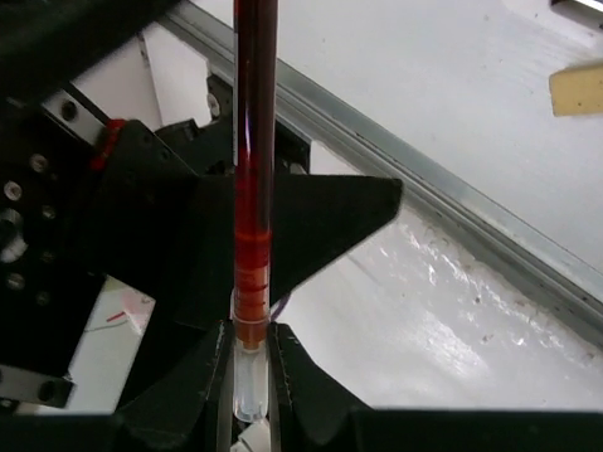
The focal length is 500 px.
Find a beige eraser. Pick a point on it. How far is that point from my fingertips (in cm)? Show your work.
Where the fingertips would meet: pixel (251, 326), depth ≈ 14.9 cm
Beige eraser: pixel (601, 88), depth ≈ 23.3 cm
Forward = object depth - fingertip depth = 23.3 - 14.9 = 8.4 cm
Right of the fingertips ≈ 16.6 cm
Down from the fingertips ≈ -10.1 cm
Total distance = √(forward² + right² + down²) = √(8.4² + 16.6² + (-10.1)²) = 21.2 cm
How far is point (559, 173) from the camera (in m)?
0.281
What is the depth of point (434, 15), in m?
0.303
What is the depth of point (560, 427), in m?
0.033
